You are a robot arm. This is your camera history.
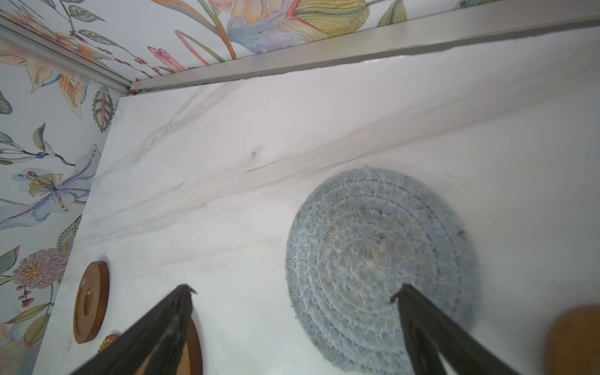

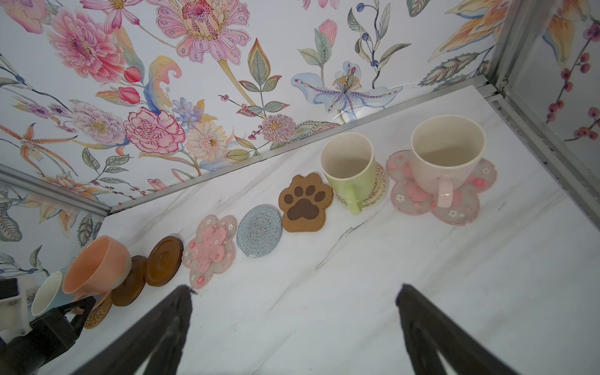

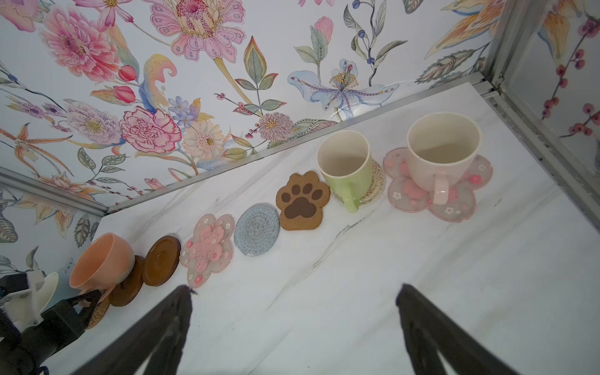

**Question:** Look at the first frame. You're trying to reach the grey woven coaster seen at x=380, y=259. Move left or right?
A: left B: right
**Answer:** B

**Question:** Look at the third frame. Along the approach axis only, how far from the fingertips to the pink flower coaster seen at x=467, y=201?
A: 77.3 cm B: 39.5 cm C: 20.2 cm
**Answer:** C

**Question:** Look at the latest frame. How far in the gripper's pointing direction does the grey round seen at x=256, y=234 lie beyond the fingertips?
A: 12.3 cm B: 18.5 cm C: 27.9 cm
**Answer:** C

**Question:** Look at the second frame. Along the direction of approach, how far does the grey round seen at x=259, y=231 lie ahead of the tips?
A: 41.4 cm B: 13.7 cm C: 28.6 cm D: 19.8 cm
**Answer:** C

